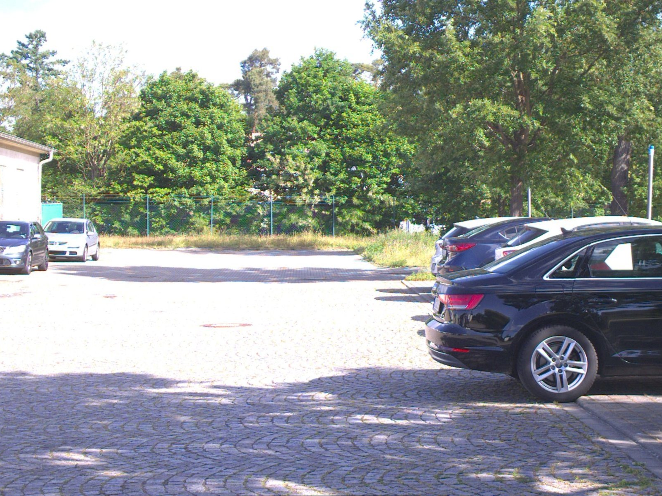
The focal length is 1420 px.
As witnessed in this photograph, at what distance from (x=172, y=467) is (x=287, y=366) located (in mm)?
6537

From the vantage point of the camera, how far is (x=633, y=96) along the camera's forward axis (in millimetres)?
32336

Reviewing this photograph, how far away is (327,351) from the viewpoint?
17362 mm

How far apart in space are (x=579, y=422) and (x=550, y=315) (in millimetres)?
1019

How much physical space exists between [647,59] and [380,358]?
17857mm

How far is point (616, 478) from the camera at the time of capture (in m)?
8.74

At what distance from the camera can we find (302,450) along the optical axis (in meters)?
9.95

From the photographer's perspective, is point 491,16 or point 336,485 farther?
point 491,16

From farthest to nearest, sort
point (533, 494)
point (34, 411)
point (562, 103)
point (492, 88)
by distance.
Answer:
point (562, 103)
point (492, 88)
point (34, 411)
point (533, 494)

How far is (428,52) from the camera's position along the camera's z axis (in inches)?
1215

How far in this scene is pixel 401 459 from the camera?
31.2 ft

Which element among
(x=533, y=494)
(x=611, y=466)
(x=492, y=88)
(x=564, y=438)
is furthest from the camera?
(x=492, y=88)

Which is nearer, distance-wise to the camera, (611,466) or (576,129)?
(611,466)

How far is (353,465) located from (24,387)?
20.6ft

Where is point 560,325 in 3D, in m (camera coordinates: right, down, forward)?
(1.89, 0.64, 11.69)

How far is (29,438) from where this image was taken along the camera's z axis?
11.0 metres

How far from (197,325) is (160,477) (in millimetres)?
12689

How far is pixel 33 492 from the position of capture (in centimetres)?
852

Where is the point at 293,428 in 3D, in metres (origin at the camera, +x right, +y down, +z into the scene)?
(-0.30, 1.41, 11.21)

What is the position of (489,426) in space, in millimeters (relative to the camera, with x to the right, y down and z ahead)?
(1230, 1384, 11035)

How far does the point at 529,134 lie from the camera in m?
31.2

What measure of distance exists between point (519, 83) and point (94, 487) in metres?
23.5

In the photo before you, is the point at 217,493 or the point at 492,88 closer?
the point at 217,493
